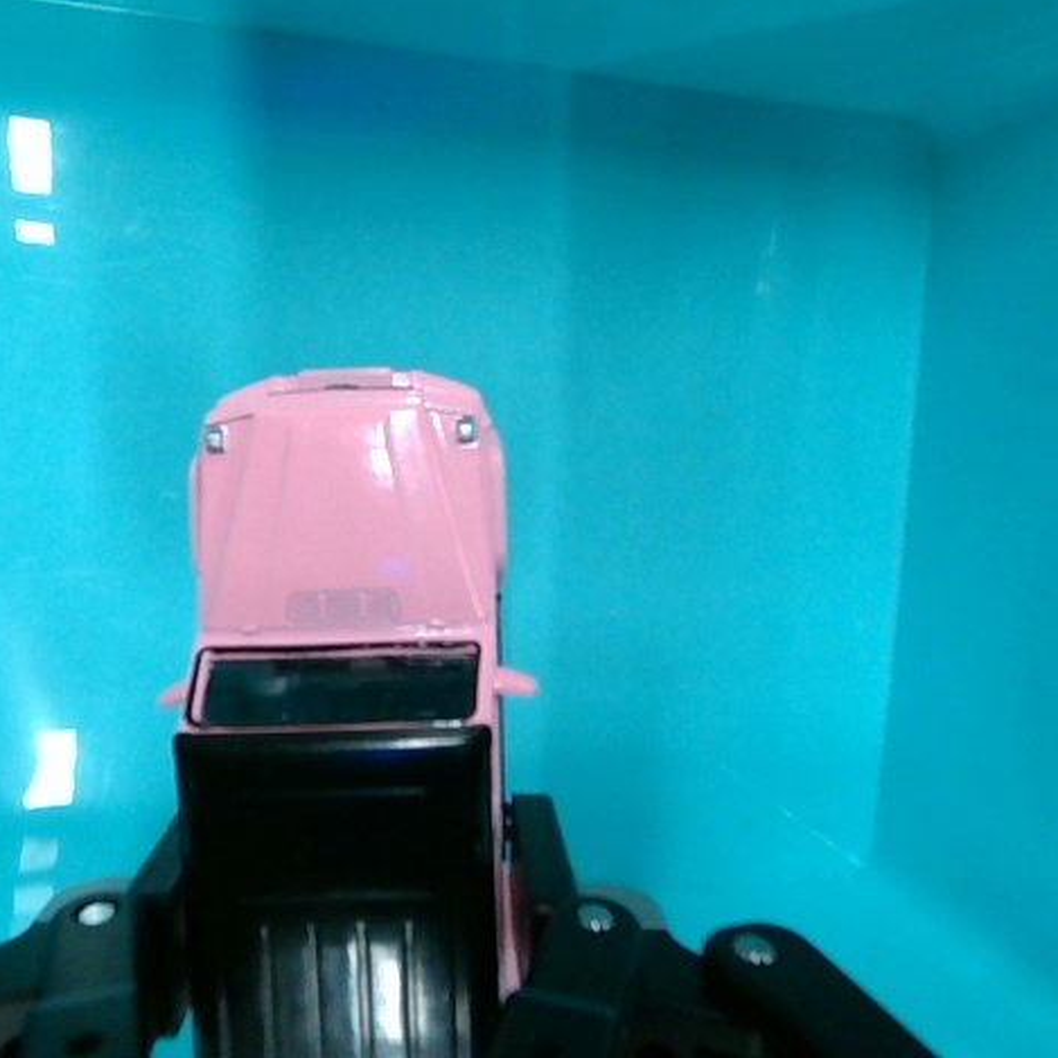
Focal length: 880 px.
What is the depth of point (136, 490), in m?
0.216
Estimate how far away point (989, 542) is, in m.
0.240
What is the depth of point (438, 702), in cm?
13.0
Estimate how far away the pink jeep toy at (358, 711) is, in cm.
12.9
